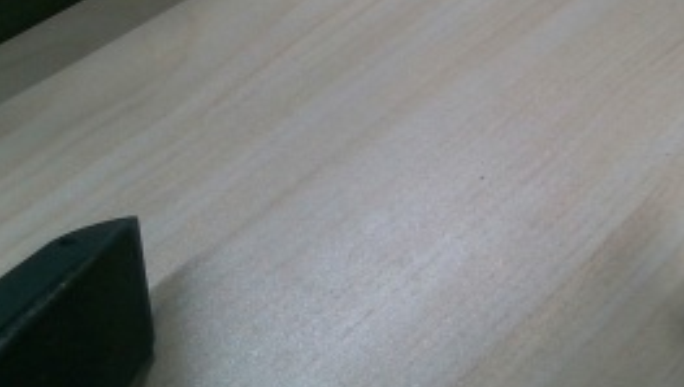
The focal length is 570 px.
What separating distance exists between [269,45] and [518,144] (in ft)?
0.223

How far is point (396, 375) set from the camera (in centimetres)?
11.4

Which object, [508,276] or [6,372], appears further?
[508,276]

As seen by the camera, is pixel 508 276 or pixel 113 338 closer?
pixel 113 338

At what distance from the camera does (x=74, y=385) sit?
0.075m

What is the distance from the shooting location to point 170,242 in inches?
5.05

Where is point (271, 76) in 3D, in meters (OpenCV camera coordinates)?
(-0.018, -0.029, 0.144)

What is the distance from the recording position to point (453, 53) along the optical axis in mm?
143

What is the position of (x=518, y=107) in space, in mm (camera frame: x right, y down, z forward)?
(43, -21, 136)

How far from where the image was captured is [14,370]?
0.212ft

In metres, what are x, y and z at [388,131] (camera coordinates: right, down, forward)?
(0.011, -0.015, 0.135)

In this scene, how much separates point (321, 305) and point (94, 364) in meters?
0.051

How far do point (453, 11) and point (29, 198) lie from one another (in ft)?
0.376

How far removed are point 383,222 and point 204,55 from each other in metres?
0.065

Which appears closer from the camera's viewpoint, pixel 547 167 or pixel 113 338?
pixel 113 338

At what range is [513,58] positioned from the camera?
5.58 inches

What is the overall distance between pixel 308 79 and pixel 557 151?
63mm

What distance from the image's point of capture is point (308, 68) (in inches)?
5.66

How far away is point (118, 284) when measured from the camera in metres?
0.084

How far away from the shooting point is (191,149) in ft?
0.449

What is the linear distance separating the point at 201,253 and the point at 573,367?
0.083 metres
